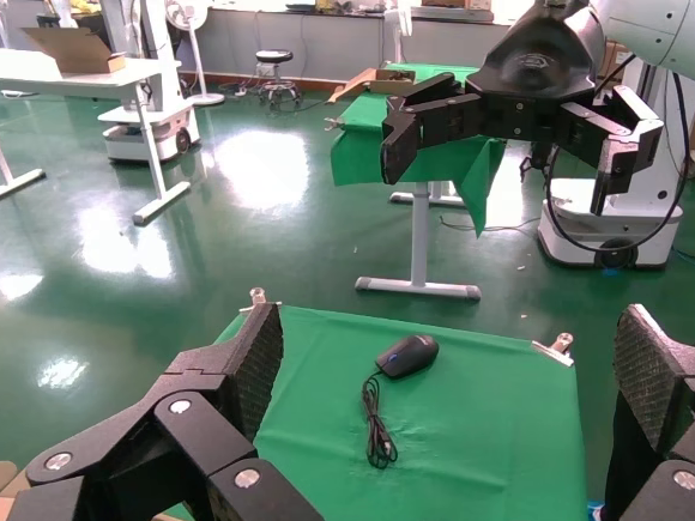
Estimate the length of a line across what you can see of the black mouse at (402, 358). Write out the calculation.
True size ≈ 9.6 cm
Endpoints: (381, 369), (435, 342)
Size in the image = √((435 − 381)² + (369 − 342)²) = 60 px
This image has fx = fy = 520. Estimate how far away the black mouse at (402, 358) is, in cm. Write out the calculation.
Depth = focal length × true size / size in the image = 520 × 9.6 / 60 = 83.2 cm
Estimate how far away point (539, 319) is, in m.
2.129
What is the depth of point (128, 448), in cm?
9.9
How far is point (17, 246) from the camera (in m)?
2.415
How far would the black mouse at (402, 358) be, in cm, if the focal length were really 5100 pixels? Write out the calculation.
Depth = focal length × true size / size in the image = 5100 × 9.6 / 60 = 816.0 cm
